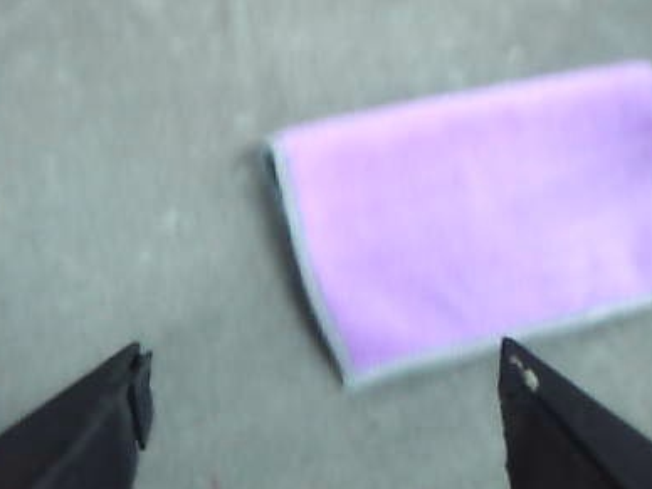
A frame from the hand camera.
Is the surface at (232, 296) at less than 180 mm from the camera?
Nope

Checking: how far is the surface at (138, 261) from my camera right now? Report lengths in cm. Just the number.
33.6

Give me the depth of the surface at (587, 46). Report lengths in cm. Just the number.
46.8

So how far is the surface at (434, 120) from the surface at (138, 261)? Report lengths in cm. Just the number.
16.5

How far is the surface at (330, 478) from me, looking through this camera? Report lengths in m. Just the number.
0.314

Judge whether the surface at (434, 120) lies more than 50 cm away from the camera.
Nope

